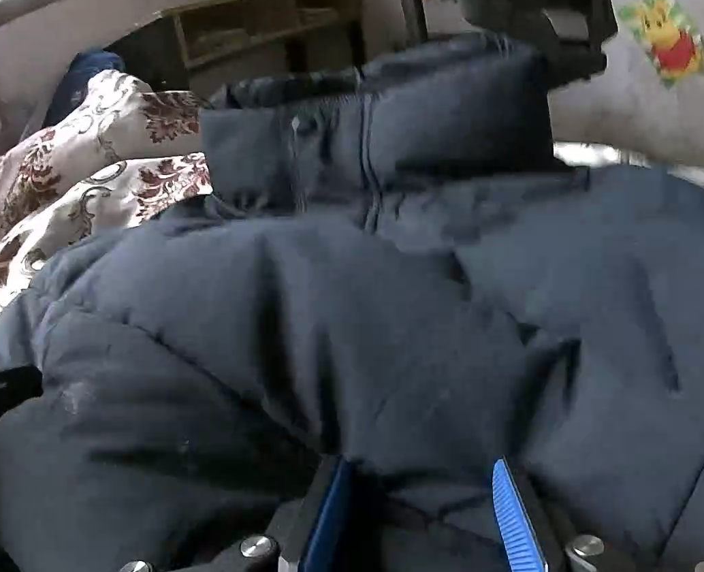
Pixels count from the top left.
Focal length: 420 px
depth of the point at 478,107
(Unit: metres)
0.201 m
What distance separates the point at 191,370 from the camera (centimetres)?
11.1 cm
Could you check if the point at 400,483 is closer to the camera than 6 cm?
no
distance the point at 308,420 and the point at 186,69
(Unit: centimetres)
86.1 cm
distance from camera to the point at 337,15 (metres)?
1.285 m
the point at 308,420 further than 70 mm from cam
yes
